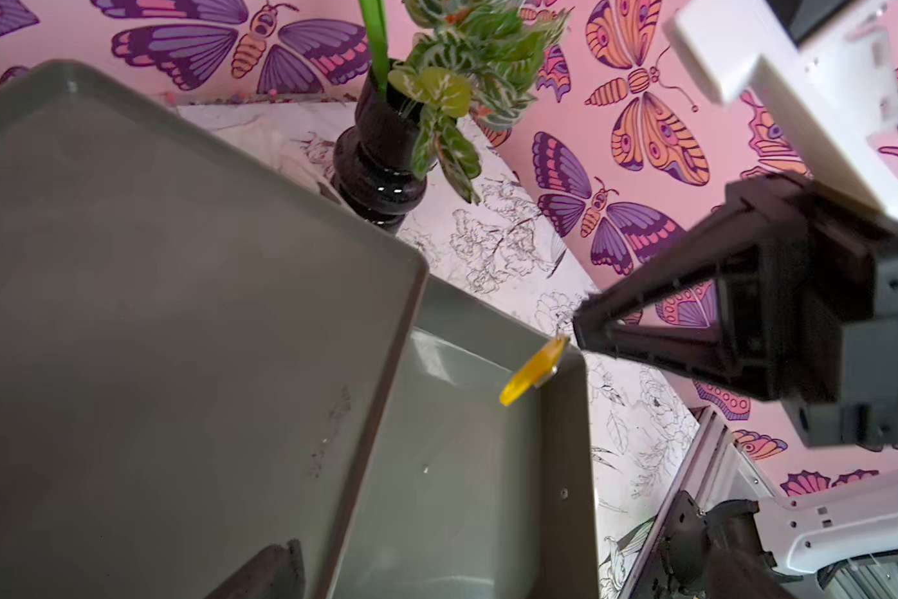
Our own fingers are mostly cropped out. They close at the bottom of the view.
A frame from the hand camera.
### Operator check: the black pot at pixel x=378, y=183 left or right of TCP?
left

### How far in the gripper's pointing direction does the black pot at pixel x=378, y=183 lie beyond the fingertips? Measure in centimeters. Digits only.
41

